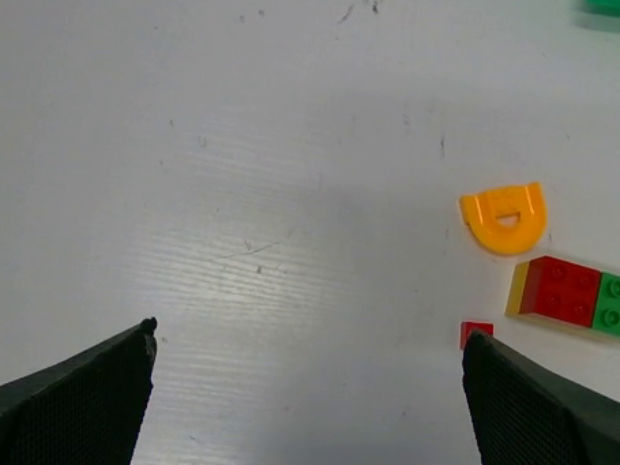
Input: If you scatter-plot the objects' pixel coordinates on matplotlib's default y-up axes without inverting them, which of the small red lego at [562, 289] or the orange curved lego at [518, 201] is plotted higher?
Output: the small red lego
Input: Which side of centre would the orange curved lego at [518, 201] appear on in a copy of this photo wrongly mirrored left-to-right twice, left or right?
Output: right
